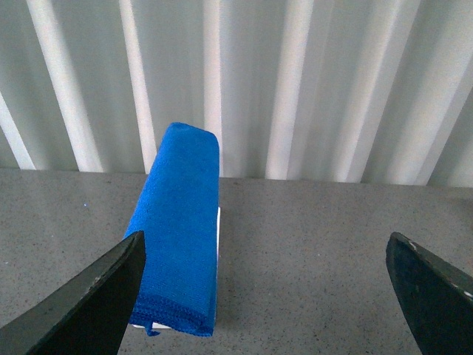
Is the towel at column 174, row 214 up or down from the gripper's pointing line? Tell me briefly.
Go down.
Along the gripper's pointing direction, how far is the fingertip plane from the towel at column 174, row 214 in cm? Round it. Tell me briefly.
16 cm along the approach axis.
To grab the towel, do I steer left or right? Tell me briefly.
Left, judging by the image.
